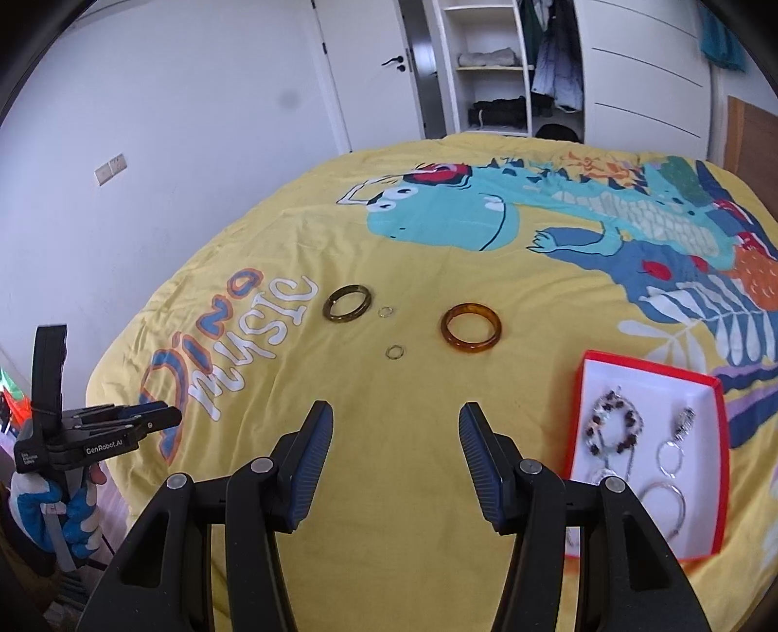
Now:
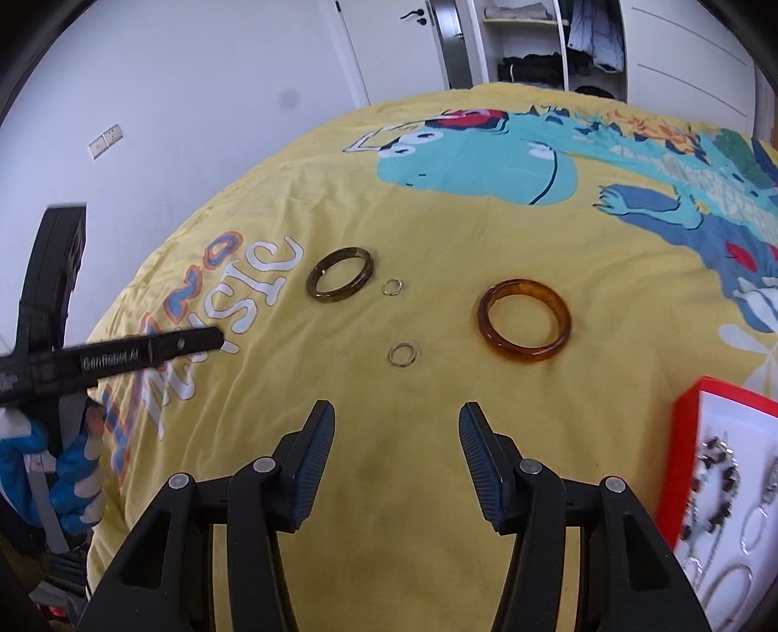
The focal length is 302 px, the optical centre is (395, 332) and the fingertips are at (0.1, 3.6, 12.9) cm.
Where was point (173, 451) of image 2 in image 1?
[230, 427]
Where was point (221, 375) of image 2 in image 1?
[264, 372]
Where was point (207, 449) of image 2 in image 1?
[259, 422]
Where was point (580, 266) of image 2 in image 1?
[511, 291]
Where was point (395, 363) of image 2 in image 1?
[390, 357]
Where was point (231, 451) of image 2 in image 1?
[281, 421]
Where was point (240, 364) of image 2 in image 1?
[279, 365]
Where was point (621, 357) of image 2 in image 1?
[535, 346]
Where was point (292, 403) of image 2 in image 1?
[325, 385]
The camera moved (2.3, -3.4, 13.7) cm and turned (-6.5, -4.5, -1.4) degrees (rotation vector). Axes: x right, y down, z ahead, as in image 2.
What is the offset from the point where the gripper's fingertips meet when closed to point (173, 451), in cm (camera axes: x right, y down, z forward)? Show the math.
Match in image 1: (230, 427)
Lens distortion: too large to triangulate
Depth by eye: about 20.4 cm
Right of the camera: about -20.3 cm
Down from the camera: about 10.9 cm
Offset = (right, down, depth) - fingertips = (-20.3, 10.9, 20.4) - (0.1, 3.6, 12.9) = (-20.4, 7.3, 7.5) cm
Between the fingers? no
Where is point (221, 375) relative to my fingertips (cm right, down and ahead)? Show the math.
Match in image 1: (264, 372)
Lens distortion: too large to triangulate
Depth by eye: about 25.4 cm
Right of the camera: about -16.9 cm
Down from the camera: about 4.1 cm
Offset = (right, down, depth) - fingertips = (-16.9, 4.1, 25.4) - (0.1, 3.6, 12.9) = (-17.0, 0.5, 12.5) cm
Between the fingers? no
